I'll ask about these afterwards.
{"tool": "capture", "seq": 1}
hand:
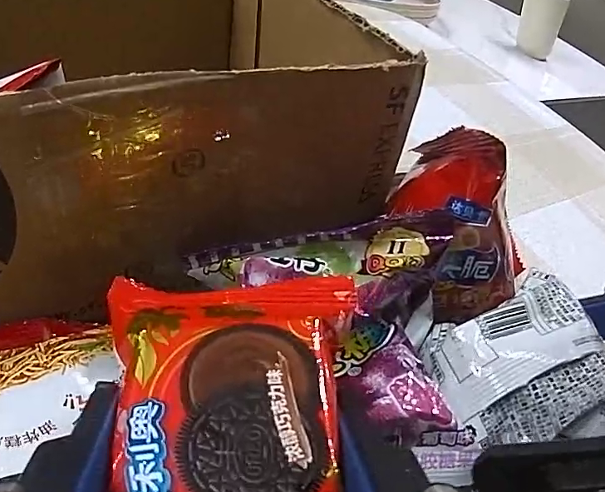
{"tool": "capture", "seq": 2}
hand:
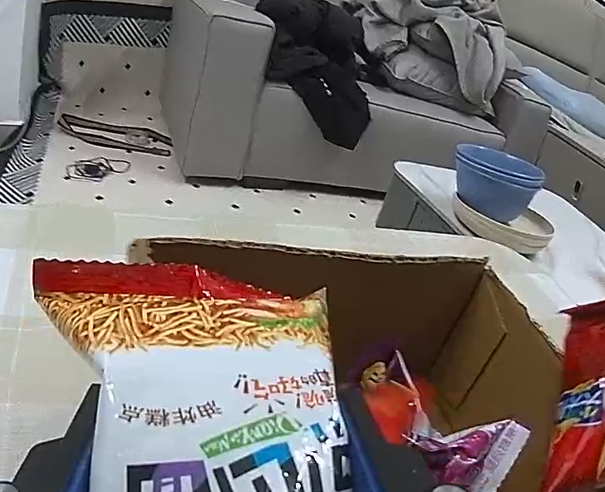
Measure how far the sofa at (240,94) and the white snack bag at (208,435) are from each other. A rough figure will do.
The distance is about 187cm.
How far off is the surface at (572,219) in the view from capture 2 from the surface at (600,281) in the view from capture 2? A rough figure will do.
Close to 45cm.
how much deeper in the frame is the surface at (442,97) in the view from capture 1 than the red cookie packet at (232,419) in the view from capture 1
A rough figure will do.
The surface at (442,97) in the view from capture 1 is farther by 27cm.
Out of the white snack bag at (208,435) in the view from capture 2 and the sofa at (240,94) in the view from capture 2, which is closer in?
The nearer one is the white snack bag.
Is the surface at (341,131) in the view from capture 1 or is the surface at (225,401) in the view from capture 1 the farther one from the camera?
I'd go with the surface at (341,131) in the view from capture 1.
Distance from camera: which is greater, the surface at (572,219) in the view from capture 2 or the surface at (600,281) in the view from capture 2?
The surface at (572,219) in the view from capture 2 is farther.
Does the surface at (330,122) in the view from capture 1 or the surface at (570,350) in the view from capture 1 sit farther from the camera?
The surface at (330,122) in the view from capture 1, by depth.
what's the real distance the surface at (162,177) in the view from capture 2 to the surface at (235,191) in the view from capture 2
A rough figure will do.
About 30cm apart.
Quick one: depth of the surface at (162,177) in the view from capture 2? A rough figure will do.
Estimated at 199cm.
